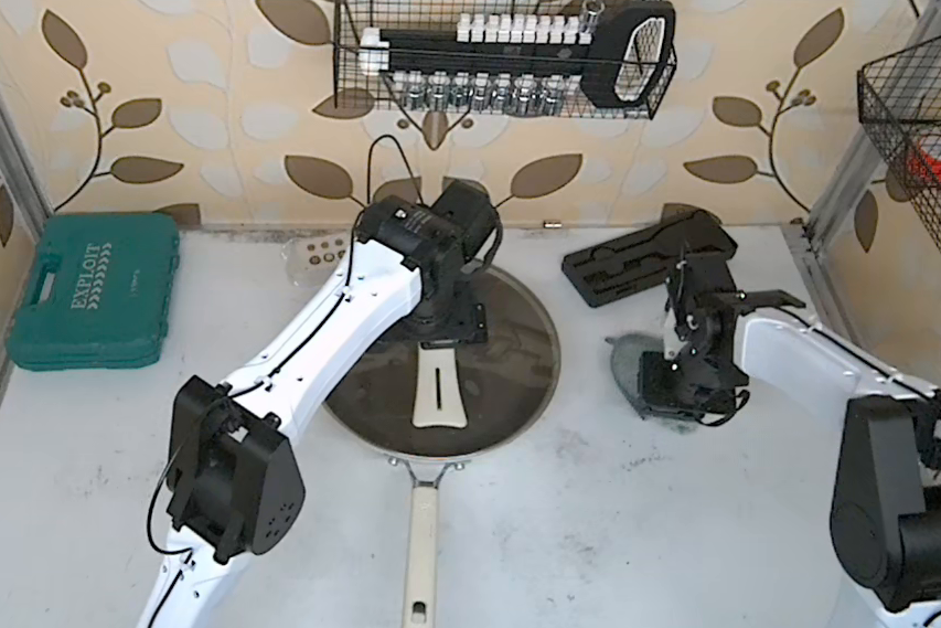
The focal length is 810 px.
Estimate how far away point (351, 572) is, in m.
0.899
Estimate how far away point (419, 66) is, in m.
0.870
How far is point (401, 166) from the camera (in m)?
0.832
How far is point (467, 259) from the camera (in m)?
0.765
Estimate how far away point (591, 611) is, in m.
0.872
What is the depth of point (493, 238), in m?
0.780
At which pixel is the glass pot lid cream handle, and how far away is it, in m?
(426, 401), 0.870 m
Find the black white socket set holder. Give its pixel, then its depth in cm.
(489, 64), 87.2 cm
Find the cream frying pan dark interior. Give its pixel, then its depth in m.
(424, 459), 0.910 m
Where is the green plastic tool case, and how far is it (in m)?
(105, 286), 1.092 m
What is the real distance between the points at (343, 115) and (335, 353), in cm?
59.8
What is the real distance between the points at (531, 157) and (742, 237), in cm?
34.9
